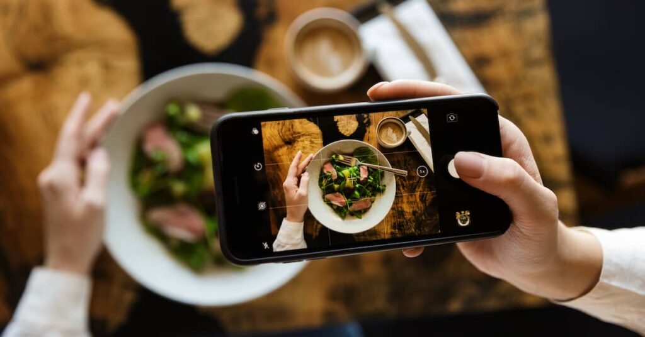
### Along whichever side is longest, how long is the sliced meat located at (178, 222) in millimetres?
~63mm

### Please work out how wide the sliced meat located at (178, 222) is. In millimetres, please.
~37mm

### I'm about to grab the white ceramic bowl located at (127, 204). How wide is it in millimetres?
~239mm

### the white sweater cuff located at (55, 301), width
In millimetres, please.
~72mm

